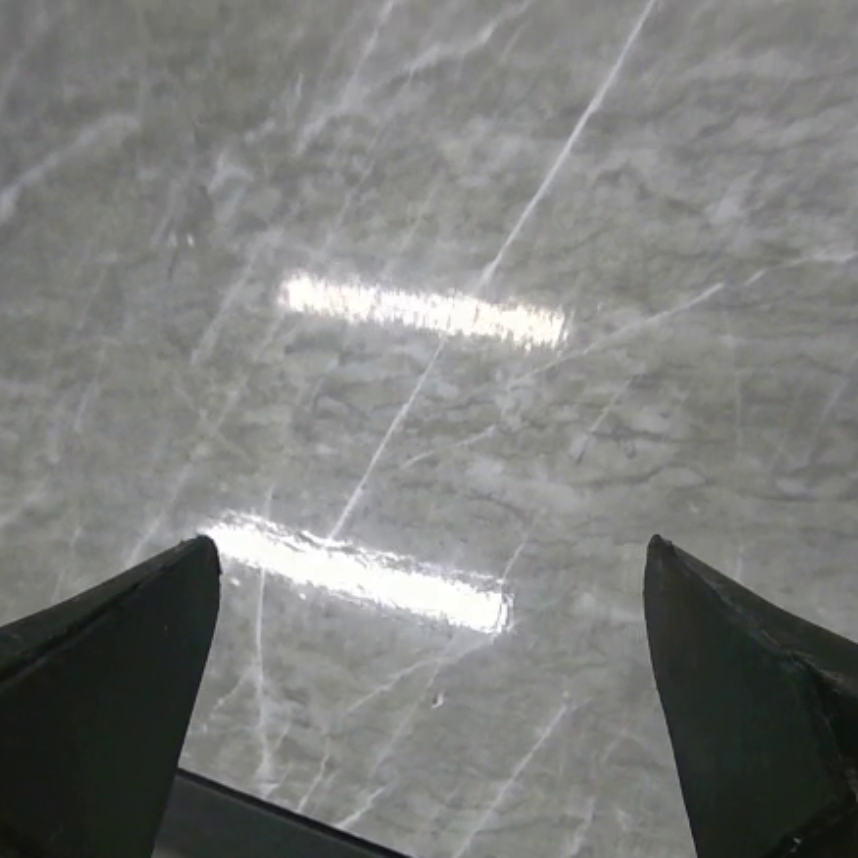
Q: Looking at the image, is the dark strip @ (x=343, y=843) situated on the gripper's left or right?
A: Left, as far as I can tell.
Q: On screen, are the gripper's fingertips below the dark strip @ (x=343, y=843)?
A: No.
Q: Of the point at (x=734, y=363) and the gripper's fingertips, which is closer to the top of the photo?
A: The point at (x=734, y=363) is nearer the top of the photo than the gripper's fingertips.
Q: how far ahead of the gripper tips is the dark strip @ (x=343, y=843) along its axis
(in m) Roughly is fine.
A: Approx. 0.01 metres.
